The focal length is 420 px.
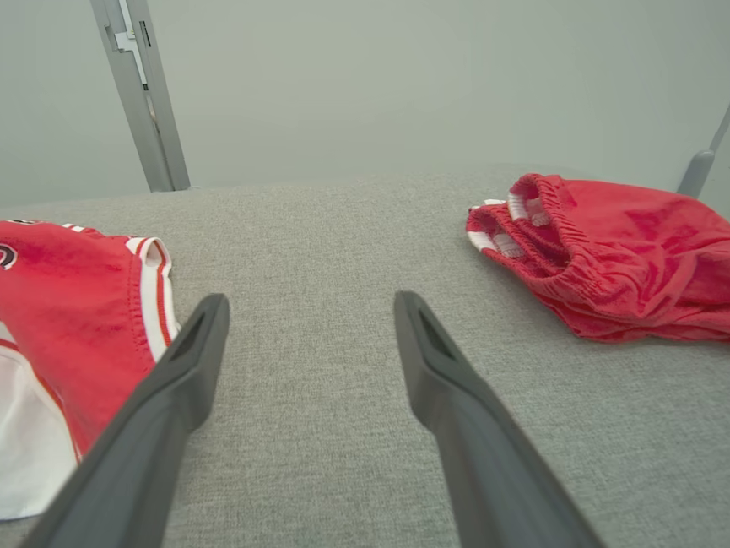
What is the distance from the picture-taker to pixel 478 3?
0.634m

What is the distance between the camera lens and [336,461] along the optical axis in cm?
18.0

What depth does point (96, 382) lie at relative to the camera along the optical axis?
0.142m

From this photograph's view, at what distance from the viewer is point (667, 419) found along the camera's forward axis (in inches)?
8.26

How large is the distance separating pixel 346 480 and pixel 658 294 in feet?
0.560

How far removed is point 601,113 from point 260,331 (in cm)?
77.0

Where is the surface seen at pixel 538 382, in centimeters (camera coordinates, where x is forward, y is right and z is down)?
(22.0, 8.3, 5.3)

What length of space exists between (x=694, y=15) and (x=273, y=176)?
706mm

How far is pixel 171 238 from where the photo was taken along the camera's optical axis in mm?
315

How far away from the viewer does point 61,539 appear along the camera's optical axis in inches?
1.81

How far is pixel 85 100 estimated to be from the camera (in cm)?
59.5

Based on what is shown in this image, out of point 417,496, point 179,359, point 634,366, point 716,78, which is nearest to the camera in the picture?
point 179,359

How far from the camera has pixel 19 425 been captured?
0.155m

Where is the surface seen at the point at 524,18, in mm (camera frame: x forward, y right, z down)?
(659, 236, -381)

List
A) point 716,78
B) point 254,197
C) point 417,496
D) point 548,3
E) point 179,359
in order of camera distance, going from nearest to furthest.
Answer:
point 179,359, point 417,496, point 254,197, point 548,3, point 716,78

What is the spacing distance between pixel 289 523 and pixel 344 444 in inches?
1.56

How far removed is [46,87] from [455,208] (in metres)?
0.649

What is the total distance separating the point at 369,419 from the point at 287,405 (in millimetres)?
39

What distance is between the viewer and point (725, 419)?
21.3 centimetres

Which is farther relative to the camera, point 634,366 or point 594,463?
point 634,366

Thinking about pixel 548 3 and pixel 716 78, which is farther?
pixel 716 78

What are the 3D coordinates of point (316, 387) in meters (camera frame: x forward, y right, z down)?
(0.207, -0.025, 0.057)

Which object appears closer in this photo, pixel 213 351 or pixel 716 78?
pixel 213 351
